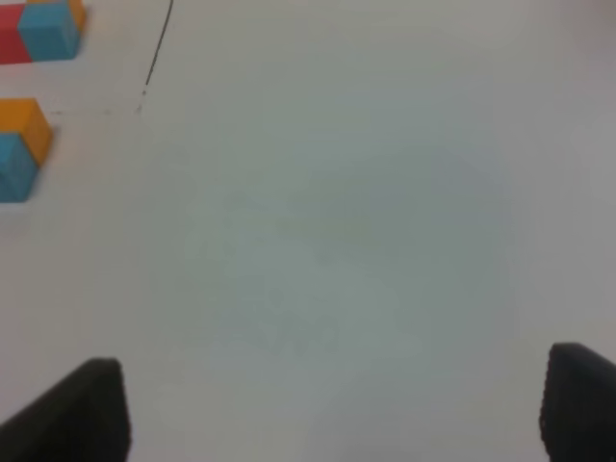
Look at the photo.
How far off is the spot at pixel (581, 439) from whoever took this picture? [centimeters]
10.4 cm

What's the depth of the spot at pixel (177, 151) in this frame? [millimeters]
433 mm

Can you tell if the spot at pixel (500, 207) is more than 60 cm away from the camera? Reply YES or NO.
NO

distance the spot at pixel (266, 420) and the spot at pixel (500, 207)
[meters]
0.209 m

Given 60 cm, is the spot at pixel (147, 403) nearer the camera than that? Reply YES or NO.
YES

